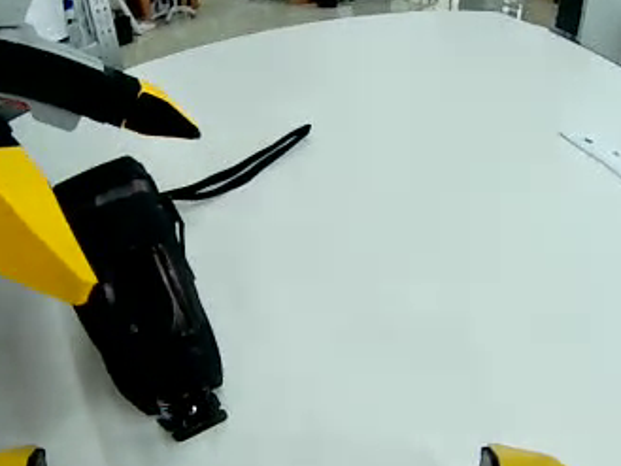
Prompt: I'd like the distance from the camera to the tape measure @ 150,299.
Response: Around 12.5cm

Prompt: Depth-wise, the surface at 201,336 or the surface at 297,36: which comes first?
Response: The surface at 201,336

Prompt: How far into the scene is the surface at 165,189, counting from the camera?
Response: Around 26.6cm

Prompt: Okay, the surface at 50,155 versus the surface at 238,31: which one's closer to the camera?
Response: The surface at 50,155

